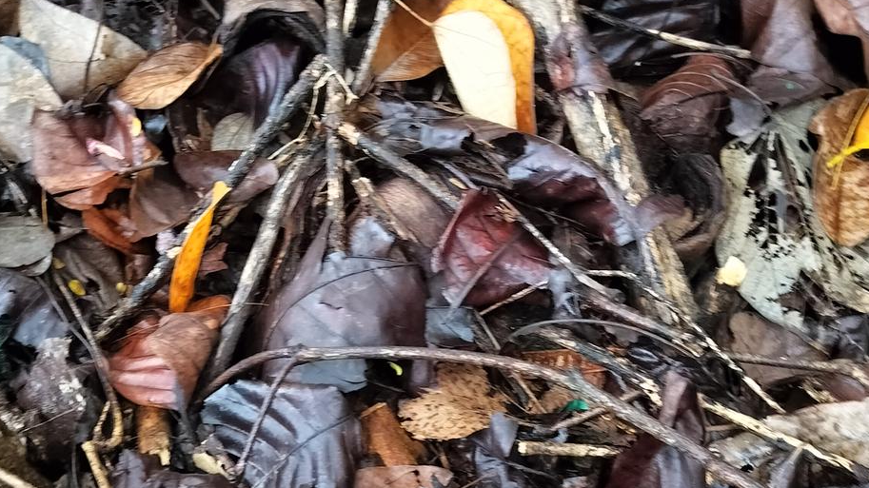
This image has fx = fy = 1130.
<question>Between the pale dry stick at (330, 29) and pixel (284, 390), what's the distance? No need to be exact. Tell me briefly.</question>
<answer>Somewhere around 17 cm.</answer>
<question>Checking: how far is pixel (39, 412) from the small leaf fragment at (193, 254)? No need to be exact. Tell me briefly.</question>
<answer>10 cm</answer>
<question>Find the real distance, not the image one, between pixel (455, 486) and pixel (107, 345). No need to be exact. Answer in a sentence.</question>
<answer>My estimate is 17 cm.</answer>
